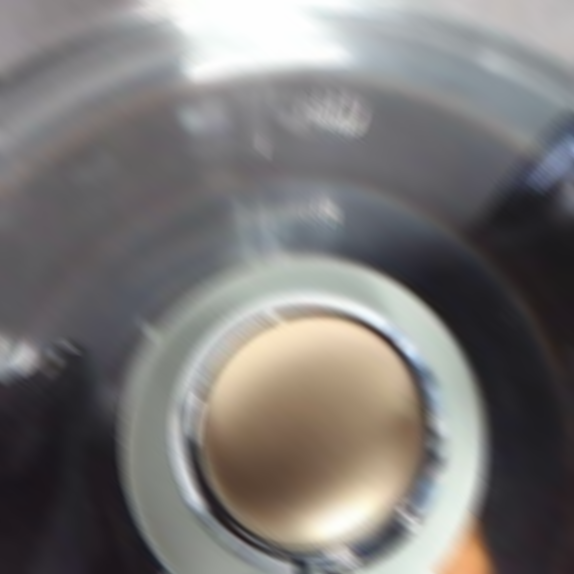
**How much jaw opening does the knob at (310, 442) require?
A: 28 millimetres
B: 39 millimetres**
B

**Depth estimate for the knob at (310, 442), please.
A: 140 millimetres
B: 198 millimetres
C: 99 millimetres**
A

